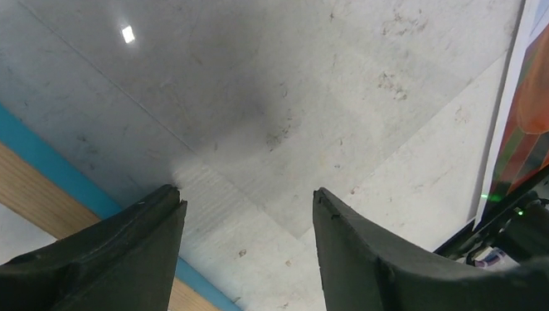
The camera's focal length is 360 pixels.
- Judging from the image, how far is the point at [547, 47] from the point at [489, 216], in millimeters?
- 190 mm
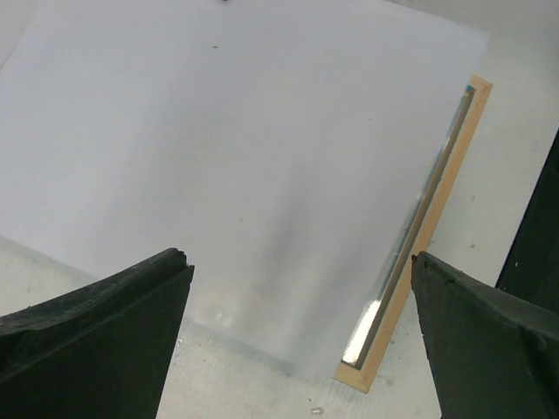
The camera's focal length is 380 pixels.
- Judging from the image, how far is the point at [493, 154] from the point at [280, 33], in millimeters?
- 263 mm
